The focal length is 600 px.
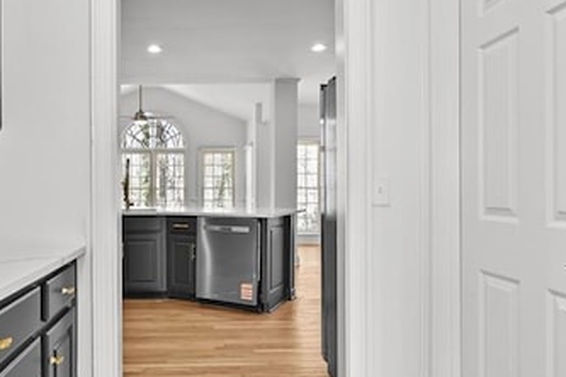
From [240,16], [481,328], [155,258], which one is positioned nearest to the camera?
[481,328]

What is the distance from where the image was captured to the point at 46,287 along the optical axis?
178cm

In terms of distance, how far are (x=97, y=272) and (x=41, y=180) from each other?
0.42 m

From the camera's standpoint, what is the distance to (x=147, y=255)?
607cm

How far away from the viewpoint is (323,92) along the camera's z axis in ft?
13.7

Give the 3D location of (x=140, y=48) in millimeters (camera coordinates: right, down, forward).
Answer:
(-1453, -1422, 5922)

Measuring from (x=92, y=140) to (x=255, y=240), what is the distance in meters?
3.46

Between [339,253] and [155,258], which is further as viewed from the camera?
[155,258]

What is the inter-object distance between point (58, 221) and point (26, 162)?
10.5 inches

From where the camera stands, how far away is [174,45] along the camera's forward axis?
230 inches

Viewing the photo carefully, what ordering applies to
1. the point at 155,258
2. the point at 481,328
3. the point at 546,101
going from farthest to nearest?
the point at 155,258, the point at 481,328, the point at 546,101

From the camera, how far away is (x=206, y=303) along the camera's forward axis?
583 centimetres

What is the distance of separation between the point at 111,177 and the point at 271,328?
2.93 meters

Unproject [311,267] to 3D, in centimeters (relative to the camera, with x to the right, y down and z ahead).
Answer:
(39, 116, 895)

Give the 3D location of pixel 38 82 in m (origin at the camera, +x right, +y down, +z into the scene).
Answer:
(-0.96, -0.42, 2.24)

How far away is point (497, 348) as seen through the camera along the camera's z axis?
2131 millimetres

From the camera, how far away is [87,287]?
7.42ft

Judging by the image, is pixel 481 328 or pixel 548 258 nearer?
pixel 548 258

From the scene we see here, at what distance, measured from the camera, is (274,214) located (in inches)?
226

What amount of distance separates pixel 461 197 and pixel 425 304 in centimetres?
44

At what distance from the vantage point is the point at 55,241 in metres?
2.25

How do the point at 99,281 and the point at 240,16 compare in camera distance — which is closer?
the point at 99,281

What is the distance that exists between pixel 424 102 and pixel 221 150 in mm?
11279
